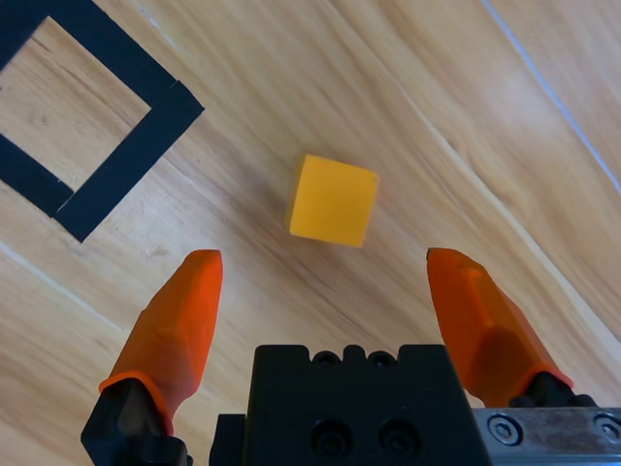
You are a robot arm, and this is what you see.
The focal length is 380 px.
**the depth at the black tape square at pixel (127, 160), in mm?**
206

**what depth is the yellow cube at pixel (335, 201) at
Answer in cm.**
18.6

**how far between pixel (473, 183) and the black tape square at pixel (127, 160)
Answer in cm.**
20.5

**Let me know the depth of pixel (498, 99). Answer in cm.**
22.8

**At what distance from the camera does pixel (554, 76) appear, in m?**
0.229

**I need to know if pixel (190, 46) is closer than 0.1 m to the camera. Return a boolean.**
false

